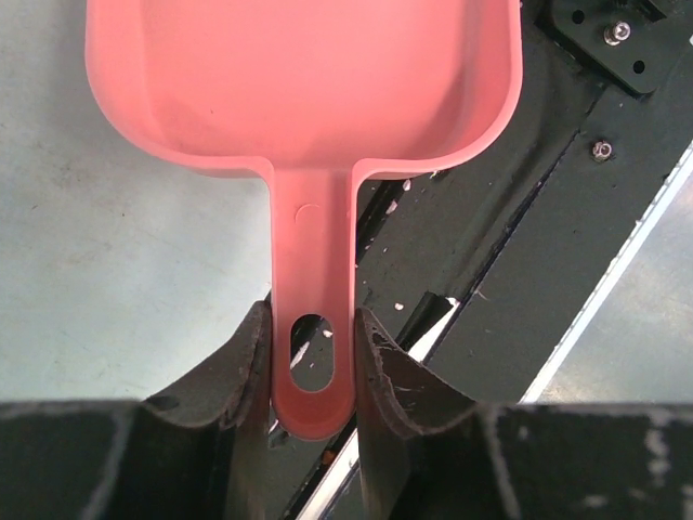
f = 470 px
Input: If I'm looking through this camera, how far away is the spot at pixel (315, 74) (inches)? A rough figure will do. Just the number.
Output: 7
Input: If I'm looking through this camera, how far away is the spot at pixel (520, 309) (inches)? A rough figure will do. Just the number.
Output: 10
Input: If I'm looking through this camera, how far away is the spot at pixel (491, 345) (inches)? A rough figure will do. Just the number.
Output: 10
